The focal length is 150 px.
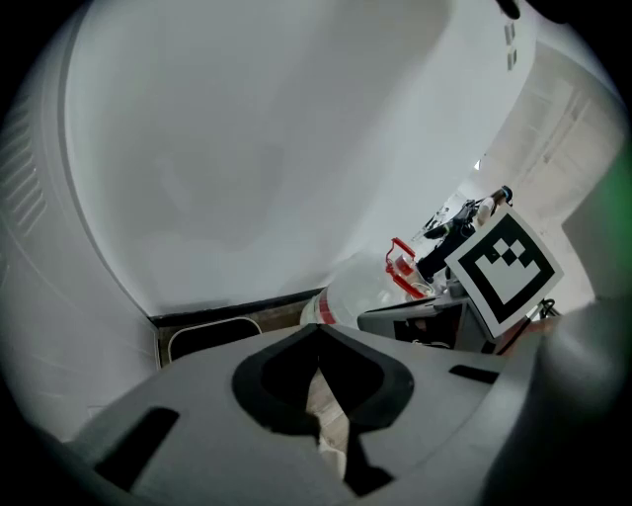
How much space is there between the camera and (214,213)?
215mm

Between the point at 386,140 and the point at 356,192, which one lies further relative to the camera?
the point at 356,192

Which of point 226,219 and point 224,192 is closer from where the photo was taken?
point 224,192

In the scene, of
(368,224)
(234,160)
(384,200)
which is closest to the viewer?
(234,160)

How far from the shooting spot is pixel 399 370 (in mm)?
49

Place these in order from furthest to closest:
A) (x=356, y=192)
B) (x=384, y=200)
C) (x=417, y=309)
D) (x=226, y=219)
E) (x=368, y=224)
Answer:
(x=368, y=224) → (x=384, y=200) → (x=356, y=192) → (x=226, y=219) → (x=417, y=309)

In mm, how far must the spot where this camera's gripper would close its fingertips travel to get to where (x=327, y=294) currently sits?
427

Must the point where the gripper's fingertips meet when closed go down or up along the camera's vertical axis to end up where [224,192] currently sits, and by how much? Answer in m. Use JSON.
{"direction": "up", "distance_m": 0.146}

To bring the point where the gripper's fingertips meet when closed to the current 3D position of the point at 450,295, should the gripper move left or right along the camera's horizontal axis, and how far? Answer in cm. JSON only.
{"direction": "right", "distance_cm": 10.2}

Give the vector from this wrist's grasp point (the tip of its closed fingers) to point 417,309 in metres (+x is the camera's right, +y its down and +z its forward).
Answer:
(0.080, -0.004, 0.000)

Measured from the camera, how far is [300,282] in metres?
0.569

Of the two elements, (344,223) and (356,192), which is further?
(344,223)

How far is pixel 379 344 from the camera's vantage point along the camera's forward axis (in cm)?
7.3

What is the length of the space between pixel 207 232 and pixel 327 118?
27.2cm

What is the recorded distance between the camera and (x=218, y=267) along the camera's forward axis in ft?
1.013

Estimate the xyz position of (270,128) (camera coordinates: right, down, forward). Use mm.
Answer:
(-60, -165, 160)

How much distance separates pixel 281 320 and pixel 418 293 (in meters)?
0.547

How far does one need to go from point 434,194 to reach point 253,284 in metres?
0.780

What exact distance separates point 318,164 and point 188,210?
0.225 m

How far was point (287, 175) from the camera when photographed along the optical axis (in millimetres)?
226

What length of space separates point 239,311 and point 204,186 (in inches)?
19.29

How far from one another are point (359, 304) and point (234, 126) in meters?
0.483

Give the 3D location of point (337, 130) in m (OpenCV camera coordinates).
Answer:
(0.035, -0.195, 0.198)

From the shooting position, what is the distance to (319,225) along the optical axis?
0.361 m

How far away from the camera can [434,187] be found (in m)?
0.463

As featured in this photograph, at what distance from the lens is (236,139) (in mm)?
152

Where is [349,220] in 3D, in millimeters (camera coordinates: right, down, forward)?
(92, -88, 397)
